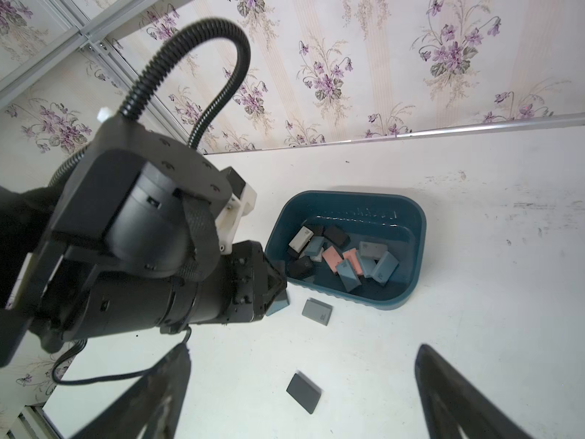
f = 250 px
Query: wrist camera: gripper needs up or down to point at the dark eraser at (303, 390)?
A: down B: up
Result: A: down
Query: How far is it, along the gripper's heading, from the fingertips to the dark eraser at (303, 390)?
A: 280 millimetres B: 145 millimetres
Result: B: 145 millimetres
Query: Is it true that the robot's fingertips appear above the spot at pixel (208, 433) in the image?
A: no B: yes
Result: B: yes
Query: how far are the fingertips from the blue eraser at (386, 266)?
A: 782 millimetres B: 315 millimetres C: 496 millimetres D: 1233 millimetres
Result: B: 315 millimetres
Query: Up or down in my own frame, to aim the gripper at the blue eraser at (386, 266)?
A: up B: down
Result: B: down
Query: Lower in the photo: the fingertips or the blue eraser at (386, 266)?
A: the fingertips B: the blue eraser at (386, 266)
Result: A: the fingertips
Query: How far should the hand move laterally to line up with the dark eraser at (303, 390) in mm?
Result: right 7 millimetres
